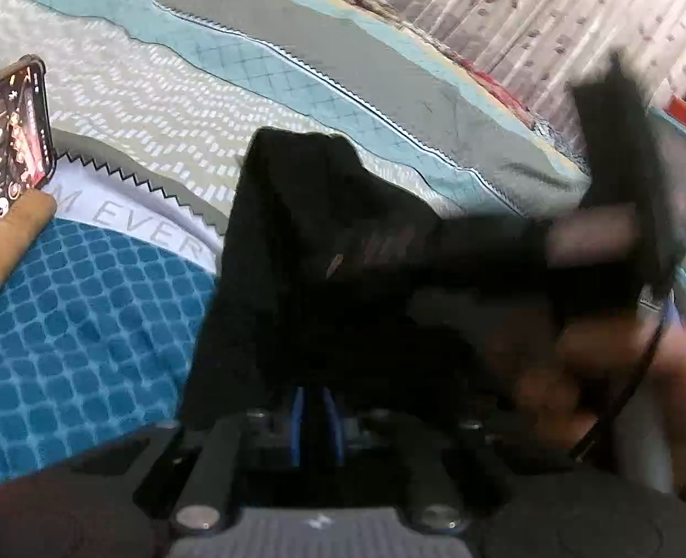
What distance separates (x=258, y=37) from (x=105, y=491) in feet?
1.71

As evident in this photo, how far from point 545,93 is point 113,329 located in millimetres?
1501

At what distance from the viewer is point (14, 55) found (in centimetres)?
22.2

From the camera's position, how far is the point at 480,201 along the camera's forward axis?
21.37 inches

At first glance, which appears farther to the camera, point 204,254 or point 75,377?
point 204,254

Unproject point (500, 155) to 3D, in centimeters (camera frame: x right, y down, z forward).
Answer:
(26.3, -20.6, 62.9)

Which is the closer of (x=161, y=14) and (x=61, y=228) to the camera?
(x=61, y=228)

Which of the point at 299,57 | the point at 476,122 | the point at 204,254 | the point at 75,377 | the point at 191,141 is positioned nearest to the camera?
the point at 75,377

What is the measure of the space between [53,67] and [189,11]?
0.777 ft

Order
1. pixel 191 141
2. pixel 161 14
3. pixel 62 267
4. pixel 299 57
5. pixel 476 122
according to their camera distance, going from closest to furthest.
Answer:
pixel 62 267
pixel 191 141
pixel 161 14
pixel 299 57
pixel 476 122

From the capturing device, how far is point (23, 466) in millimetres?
83

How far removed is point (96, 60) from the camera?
28.3cm

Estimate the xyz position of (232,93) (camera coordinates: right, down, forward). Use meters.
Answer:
(-0.108, -0.189, 0.375)

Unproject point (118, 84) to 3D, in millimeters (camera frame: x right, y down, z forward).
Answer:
(-178, -160, 269)

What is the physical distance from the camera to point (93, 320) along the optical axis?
14.0 centimetres

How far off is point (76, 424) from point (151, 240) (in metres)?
0.10

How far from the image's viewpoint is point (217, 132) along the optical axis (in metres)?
0.29

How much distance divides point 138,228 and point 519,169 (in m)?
0.63

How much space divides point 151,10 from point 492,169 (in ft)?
1.76

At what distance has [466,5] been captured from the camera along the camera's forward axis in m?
1.02

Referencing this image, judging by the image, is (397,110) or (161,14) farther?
(397,110)

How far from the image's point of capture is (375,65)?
21.81 inches

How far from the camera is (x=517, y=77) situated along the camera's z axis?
118.7 cm
